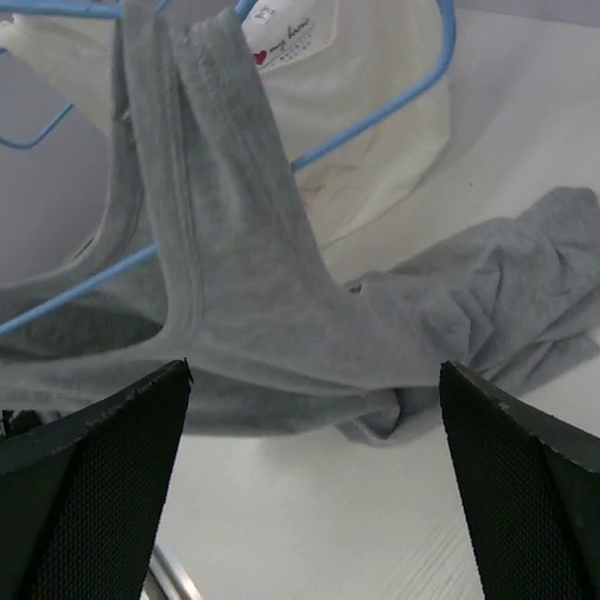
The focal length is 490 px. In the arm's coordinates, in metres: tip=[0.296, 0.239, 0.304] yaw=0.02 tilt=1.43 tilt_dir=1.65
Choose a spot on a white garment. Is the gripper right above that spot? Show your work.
White garment: pixel (333, 59)
Spot straight below the gripper: (458, 508)
Error right in the image ≈ -0.026 m
Error up in the image ≈ 0.327 m
Image right, in the arm's axes = (cos(yaw), sin(yaw)) = (cos(0.02), sin(0.02)) = (1.000, 0.020)
Image up, in the arm's axes = (-sin(yaw), cos(yaw)) = (-0.020, 1.000)
Move = error right × image right + error up × image up = -0.026 × (1.000, 0.020) + 0.327 × (-0.020, 1.000) = (-0.033, 0.326) m
Goal = tip + move = (0.296, 0.239) + (-0.033, 0.326) = (0.263, 0.565) m
Length of the move = √((-0.033)² + 0.326²) = 0.328 m
Lined up (within 0.02 m)? 0.328 ≥ 0.02, so no
